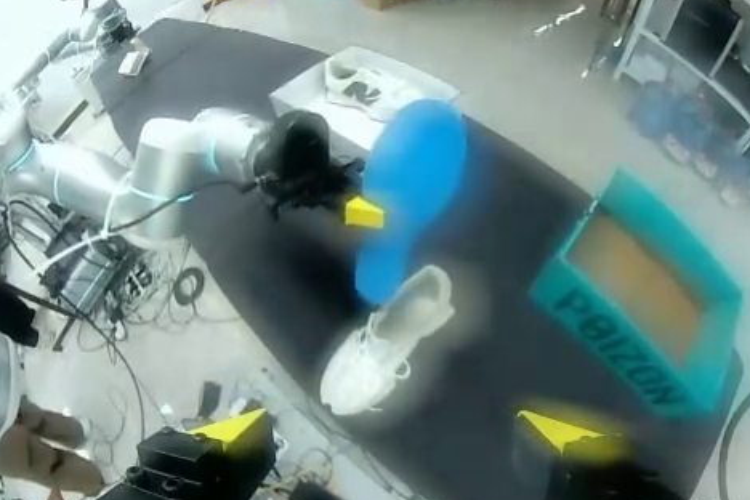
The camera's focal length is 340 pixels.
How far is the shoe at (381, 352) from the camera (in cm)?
53.8
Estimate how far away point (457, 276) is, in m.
0.62
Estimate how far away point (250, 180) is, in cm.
38.6
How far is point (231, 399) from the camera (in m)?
1.21
